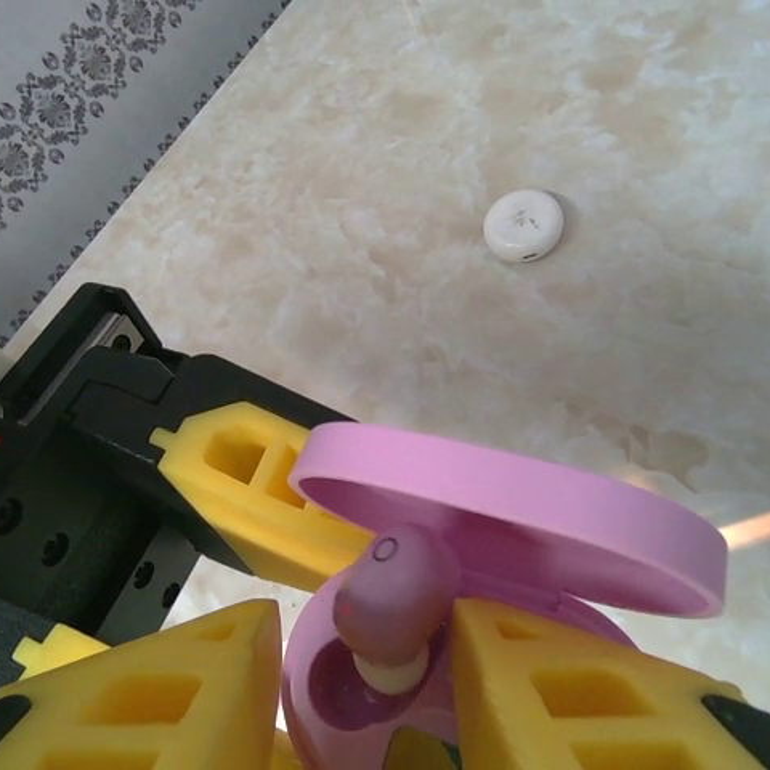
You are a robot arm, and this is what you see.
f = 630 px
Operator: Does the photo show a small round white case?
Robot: yep
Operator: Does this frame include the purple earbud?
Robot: yep
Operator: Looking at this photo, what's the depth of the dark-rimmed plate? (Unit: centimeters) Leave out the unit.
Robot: no dark-rimmed plate in view
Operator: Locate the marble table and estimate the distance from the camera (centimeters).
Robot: (684, 145), 39.4 centimeters
